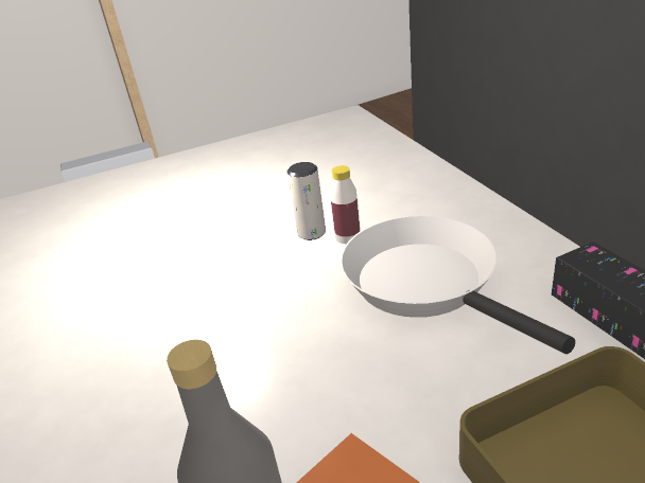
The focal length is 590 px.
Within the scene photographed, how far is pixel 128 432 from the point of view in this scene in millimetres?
730

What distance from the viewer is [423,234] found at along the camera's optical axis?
1001 millimetres

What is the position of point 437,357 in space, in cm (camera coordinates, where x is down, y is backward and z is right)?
(15.5, -77.7, 15.4)

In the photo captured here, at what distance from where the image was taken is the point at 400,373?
0.761 metres

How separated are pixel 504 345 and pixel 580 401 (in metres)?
0.125

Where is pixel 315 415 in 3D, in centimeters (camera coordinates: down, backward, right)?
(21.6, -71.7, -0.8)

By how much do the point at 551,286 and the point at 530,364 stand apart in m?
0.173

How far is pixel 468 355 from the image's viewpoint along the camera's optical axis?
0.774 meters

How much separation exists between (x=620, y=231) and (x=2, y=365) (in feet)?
3.535

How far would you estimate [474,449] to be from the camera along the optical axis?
58.3 centimetres

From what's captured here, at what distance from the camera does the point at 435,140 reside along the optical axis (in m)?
1.640

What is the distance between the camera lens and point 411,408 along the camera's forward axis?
2.328 ft

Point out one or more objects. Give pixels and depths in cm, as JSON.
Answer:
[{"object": "box", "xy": [638, 308], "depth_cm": 71.5}, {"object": "bin", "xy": [596, 460], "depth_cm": 61.7}, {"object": "bottle", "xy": [231, 479], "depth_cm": 41.8}]

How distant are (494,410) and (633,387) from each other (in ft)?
0.566

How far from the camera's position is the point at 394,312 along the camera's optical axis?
0.855 meters
